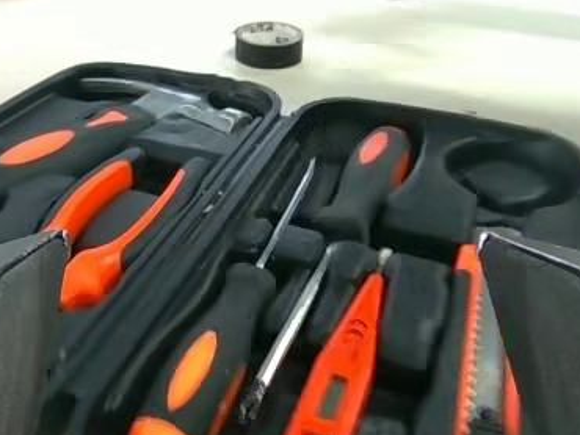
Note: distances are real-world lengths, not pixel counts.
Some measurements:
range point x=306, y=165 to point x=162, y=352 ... 0.134 m
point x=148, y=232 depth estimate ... 0.240 m
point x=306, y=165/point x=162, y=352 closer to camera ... point x=162, y=352
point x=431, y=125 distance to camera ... 0.323 m
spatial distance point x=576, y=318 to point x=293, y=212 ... 0.193 m
